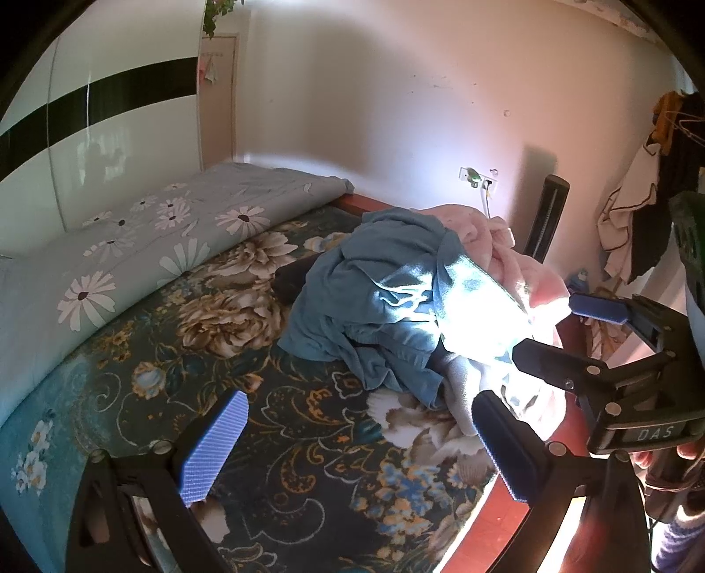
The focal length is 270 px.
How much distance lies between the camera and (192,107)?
1111mm

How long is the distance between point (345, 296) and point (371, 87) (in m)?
1.910

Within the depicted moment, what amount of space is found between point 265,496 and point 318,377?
0.600 ft

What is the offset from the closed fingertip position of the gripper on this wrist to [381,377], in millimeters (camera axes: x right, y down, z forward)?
(34, 55, 222)

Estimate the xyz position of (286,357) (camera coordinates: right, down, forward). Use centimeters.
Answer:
(-10.6, 7.1, 39.6)

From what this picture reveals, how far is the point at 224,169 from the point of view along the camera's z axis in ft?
3.748

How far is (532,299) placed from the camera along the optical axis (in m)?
0.282

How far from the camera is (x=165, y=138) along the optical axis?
3.613ft

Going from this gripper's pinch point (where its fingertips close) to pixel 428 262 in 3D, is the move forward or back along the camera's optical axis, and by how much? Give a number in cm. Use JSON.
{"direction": "forward", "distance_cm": 15.9}

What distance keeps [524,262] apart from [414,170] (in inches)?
63.83

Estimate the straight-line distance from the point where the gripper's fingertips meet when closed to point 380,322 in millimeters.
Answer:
197

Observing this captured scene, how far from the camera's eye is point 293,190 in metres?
0.744

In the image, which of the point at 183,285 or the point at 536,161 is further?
the point at 536,161

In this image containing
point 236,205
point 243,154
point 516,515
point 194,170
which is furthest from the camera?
point 243,154

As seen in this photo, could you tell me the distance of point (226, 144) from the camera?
8.498 feet

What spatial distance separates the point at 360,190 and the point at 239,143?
1921 millimetres

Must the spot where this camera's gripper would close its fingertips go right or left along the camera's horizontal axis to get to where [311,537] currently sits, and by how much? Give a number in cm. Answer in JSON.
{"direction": "left", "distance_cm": 4.8}

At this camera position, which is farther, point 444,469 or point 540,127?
point 540,127

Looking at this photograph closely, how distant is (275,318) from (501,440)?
425mm

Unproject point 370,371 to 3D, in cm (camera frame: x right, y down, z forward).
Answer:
(2.0, 8.3, 36.4)

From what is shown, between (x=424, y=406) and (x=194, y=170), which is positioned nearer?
(x=424, y=406)

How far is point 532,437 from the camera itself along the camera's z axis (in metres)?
0.069

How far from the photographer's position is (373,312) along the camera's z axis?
323 mm

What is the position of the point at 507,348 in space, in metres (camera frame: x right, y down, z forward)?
(0.189, 0.048, 0.300)

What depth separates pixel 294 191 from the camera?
74.0cm

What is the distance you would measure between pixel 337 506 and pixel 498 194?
1715 mm

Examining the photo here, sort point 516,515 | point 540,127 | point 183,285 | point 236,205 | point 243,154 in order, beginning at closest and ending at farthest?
1. point 516,515
2. point 183,285
3. point 236,205
4. point 540,127
5. point 243,154
